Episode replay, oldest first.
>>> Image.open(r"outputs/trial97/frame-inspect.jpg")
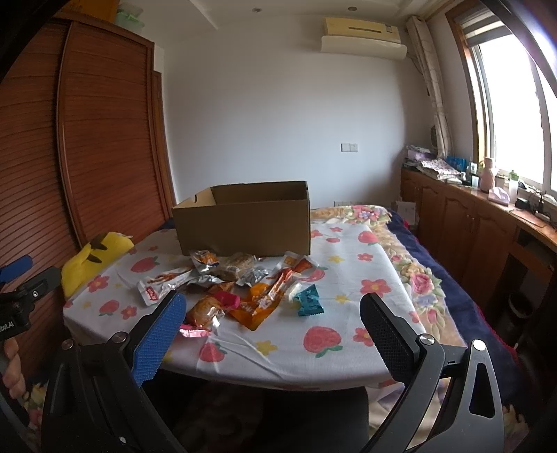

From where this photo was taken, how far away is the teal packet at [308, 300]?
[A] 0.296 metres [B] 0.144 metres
[A] 0.296 metres

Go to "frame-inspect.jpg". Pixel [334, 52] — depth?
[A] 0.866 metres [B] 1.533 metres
[B] 1.533 metres

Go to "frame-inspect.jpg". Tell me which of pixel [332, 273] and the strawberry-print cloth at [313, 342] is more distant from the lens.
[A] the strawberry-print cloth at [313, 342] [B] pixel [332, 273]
[B] pixel [332, 273]

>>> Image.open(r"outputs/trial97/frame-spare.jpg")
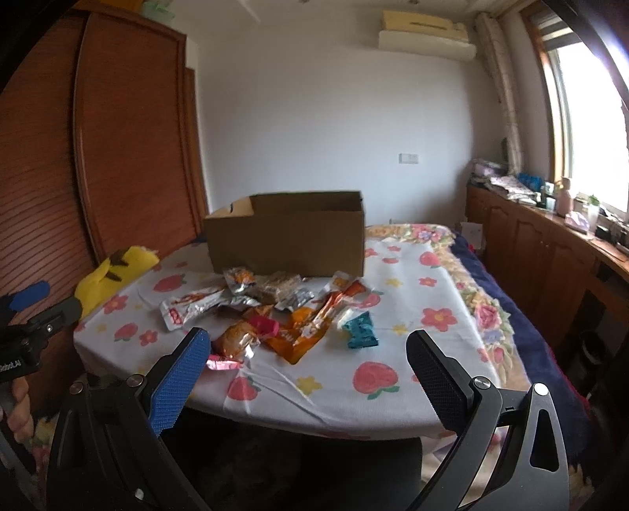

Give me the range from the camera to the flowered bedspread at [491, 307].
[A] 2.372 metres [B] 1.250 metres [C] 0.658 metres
[C] 0.658 metres

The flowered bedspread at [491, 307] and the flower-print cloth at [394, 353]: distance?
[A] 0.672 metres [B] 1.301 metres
[A] 0.672 metres

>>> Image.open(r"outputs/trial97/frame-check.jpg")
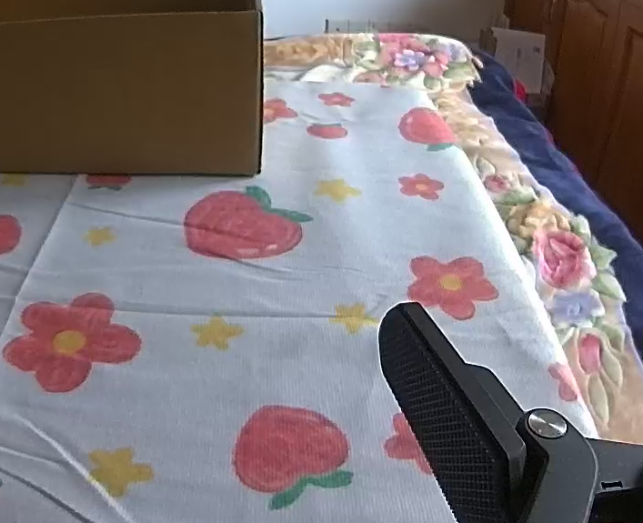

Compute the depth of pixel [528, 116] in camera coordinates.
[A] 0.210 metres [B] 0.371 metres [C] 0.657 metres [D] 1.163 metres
[D] 1.163 metres

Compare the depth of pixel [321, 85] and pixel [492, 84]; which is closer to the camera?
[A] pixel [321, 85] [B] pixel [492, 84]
[A] pixel [321, 85]

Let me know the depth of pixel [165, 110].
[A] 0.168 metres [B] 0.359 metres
[B] 0.359 metres

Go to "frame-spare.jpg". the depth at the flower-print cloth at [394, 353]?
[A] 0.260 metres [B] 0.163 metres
[A] 0.260 metres

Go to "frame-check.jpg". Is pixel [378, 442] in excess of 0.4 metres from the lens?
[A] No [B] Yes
[A] No

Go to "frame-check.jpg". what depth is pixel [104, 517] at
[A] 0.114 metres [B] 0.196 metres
[B] 0.196 metres

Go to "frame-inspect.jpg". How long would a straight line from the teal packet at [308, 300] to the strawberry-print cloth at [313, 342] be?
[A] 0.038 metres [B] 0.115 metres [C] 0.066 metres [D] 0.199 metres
[C] 0.066 metres

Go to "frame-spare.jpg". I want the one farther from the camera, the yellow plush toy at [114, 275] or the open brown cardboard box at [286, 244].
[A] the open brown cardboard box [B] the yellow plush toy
[B] the yellow plush toy

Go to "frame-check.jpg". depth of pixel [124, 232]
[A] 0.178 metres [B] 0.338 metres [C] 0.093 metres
[B] 0.338 metres

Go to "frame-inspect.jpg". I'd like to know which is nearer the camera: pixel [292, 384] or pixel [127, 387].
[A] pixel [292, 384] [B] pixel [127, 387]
[B] pixel [127, 387]

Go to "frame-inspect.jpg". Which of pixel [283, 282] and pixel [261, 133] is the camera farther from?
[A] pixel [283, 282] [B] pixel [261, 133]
[B] pixel [261, 133]

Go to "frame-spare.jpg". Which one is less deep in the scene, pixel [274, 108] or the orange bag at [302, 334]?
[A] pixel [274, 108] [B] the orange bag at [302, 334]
[B] the orange bag at [302, 334]

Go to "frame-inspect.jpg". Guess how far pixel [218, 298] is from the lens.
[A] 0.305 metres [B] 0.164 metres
[A] 0.305 metres

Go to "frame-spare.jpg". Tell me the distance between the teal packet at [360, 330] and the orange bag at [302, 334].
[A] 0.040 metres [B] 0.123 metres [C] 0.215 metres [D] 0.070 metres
[D] 0.070 metres

